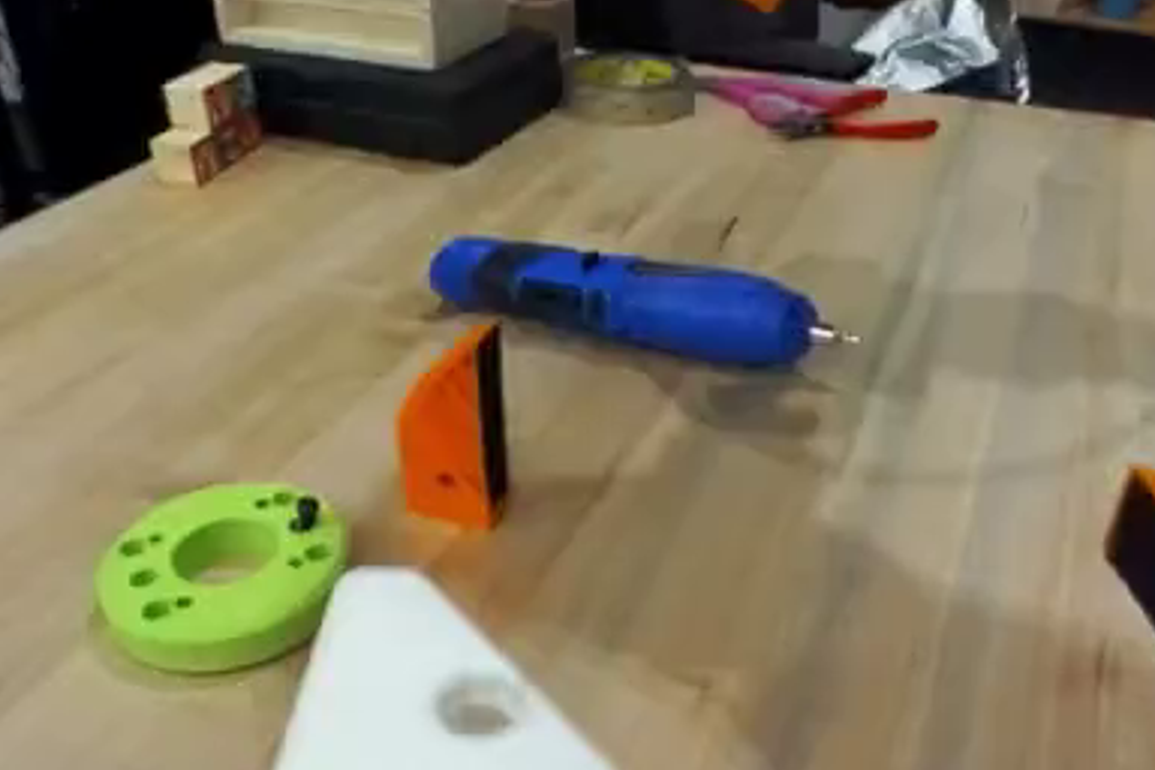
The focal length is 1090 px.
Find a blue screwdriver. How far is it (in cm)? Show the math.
Pixel: (624, 299)
Endpoints: (428, 267), (847, 337)
Apparent size = √((847 - 428)² + (337 - 267)²) = 425 px
Physical size ≈ 22.1 cm
Distance = focal length · physical size / apparent size = 1090 · 22.1 / 425 = 56.7 cm
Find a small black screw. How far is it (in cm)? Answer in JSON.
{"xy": [305, 506], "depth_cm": 41.0}
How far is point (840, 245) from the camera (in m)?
0.675
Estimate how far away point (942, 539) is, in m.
0.441
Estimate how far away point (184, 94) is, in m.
0.738
